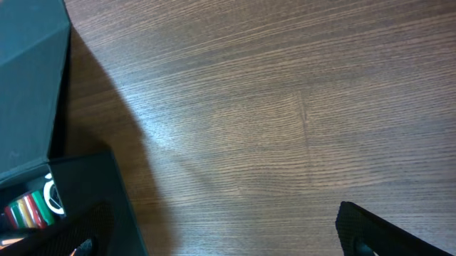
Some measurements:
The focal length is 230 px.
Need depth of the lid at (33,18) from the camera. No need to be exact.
300 mm
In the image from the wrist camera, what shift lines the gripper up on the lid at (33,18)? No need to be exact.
254 mm to the left; 76 mm up
